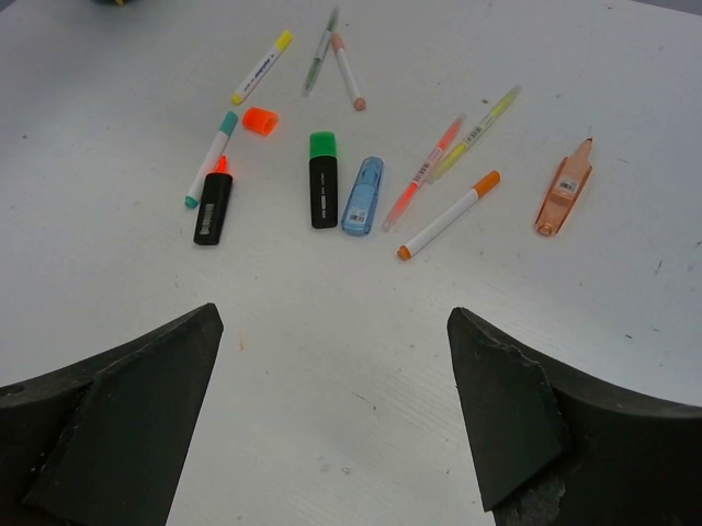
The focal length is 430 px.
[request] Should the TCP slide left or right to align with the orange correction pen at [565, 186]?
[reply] right
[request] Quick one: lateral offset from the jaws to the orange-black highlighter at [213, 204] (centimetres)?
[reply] 12.7 centimeters left
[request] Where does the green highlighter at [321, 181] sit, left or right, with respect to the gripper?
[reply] left
